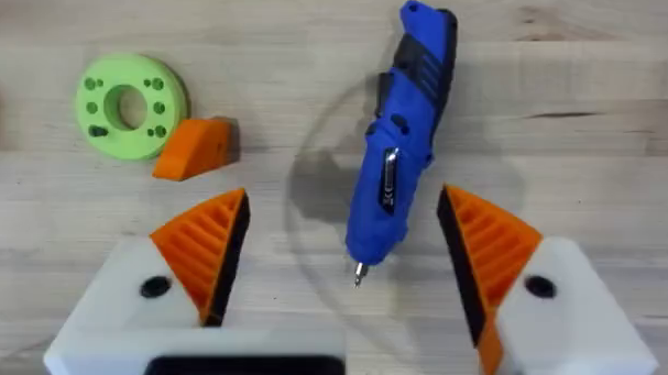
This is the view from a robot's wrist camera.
Q1. How far away does the screwdriver at column 404, row 153 sit from the point where this was shot? In centimeters, please.
A1. Around 30.0 cm

Q2. In terms of distance from the camera, does the spot at column 102, row 296 exceed the spot at column 417, row 357?
A2. No

Q3. How much is the distance from the screwdriver at column 404, row 153 to the spot at column 94, row 150? In centimeters, please.
A3. Around 27.4 cm

Q4. If I'm looking through this camera, how far away is the spot at column 94, row 150? In centimeters, please.
A4. Around 36.1 cm

Q5. For this image, determine the depth of the spot at column 372, row 66. In centimeters, please.
A5. Around 33.1 cm

Q6. Checking: how far is the spot at column 50, row 77 from the spot at column 439, row 343? In centimeters, please.
A6. Around 42.0 cm

Q7. Is the separation between the spot at column 50, row 77 and the camera under 60 cm?
A7. Yes

Q8. depth of the spot at column 439, row 343
In centimeters, please.
A8. Around 36.8 cm

